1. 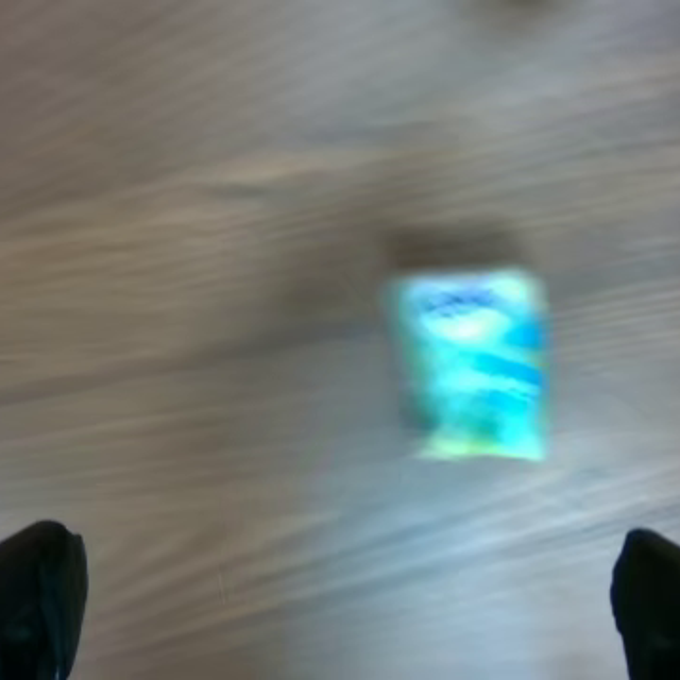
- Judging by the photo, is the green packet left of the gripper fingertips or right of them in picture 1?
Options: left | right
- right
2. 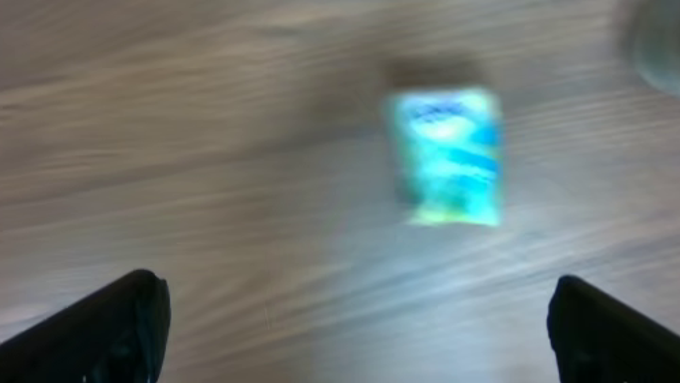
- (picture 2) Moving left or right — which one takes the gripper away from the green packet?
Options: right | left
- left
